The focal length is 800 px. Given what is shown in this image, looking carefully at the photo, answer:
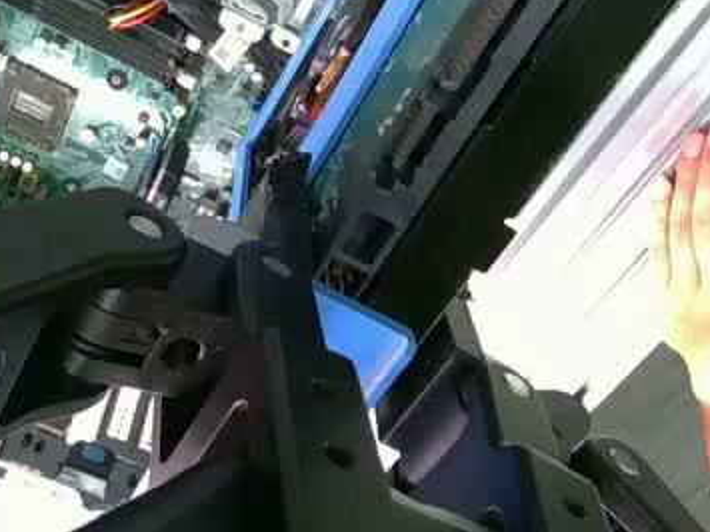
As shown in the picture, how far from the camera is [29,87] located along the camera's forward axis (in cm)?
44.2

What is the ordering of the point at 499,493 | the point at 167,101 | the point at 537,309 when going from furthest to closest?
the point at 537,309 → the point at 167,101 → the point at 499,493

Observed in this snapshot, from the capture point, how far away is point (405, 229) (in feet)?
0.406

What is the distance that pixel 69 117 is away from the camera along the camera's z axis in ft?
1.482

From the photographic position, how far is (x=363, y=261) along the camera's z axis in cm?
12.7

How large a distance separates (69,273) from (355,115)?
0.069 m

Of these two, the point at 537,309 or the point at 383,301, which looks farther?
the point at 537,309

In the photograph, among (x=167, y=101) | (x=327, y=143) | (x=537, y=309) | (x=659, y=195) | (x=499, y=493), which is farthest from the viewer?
(x=537, y=309)

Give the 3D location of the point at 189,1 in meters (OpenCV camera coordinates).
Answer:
(-0.076, -0.120, 0.361)

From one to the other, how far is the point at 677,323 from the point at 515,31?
0.461m

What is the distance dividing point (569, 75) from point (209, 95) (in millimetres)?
366

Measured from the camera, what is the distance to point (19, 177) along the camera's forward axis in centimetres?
47.0

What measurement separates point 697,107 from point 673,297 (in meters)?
0.117

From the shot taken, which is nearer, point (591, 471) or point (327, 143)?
point (591, 471)

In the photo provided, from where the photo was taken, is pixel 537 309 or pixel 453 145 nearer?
pixel 453 145

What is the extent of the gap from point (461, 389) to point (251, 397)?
46mm

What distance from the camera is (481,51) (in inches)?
4.47

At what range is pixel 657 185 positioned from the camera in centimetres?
51.0

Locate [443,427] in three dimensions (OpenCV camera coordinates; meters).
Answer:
(0.014, 0.026, 0.126)

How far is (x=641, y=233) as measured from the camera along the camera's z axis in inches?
21.01

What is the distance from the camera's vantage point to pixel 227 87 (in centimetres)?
45.2

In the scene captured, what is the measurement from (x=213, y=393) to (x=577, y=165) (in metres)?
0.436

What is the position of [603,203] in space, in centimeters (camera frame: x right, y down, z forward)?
(15.7, -3.9, 52.2)
